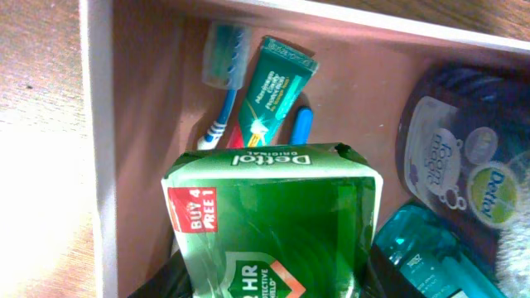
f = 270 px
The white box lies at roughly 12.3 cm from the camera.
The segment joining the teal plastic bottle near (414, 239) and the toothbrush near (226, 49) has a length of 16.3 cm.
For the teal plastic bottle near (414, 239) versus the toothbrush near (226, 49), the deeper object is the teal plastic bottle.
